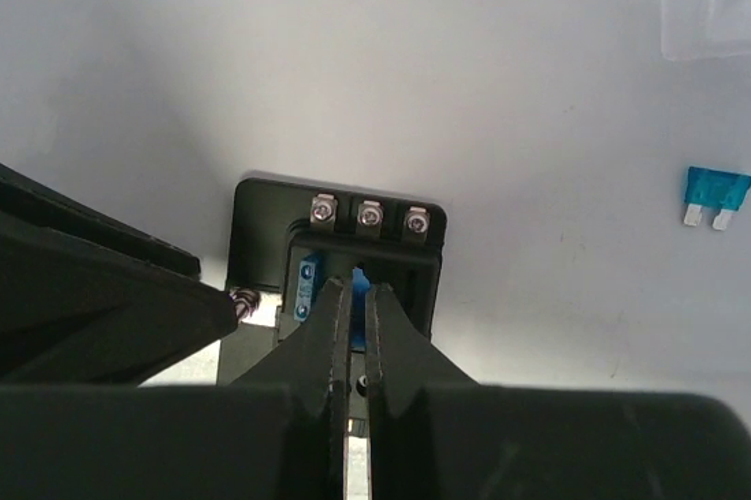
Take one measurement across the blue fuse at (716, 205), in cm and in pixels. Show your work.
Real size ≈ 1.9 cm
Edge pixels: (713, 228), (722, 171)
Size in the image = √((722 - 713)² + (228 - 171)²) = 58 px
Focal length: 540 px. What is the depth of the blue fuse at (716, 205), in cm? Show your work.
Distance = focal length · real size / size in the image = 540 · 1.9 / 58 = 17.7 cm
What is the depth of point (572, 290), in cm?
18.4
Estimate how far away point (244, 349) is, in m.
0.192
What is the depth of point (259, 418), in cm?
3.6
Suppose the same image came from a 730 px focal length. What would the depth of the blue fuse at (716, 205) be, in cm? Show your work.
Distance = focal length · real size / size in the image = 730 · 1.9 / 58 = 23.9 cm
